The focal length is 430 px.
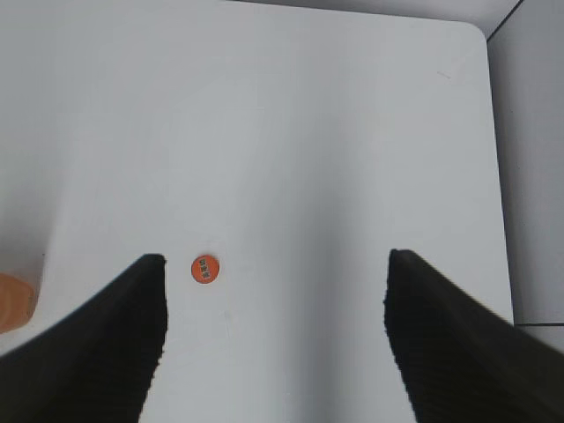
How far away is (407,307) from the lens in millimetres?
105

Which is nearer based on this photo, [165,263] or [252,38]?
[165,263]

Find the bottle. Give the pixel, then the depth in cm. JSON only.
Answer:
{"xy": [13, 304], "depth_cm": 41.8}

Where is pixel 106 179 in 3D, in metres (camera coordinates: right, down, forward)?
(-0.203, -0.018, 0.496)

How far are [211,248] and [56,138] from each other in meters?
0.221

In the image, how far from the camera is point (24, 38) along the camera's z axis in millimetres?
531

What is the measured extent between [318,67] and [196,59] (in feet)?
0.498

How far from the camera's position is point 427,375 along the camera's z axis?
9.5cm

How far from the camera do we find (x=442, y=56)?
0.552 metres

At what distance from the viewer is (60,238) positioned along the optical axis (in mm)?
478

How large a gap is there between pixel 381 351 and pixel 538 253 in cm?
20.8

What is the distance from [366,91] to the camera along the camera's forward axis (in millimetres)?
536

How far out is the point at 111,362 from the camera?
8.3cm

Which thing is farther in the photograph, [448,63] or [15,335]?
[448,63]

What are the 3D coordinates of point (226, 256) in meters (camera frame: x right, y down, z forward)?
(-0.064, 0.068, 0.482)

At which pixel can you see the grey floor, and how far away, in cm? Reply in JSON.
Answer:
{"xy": [533, 176], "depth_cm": 50.0}

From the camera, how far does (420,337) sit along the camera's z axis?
0.098m
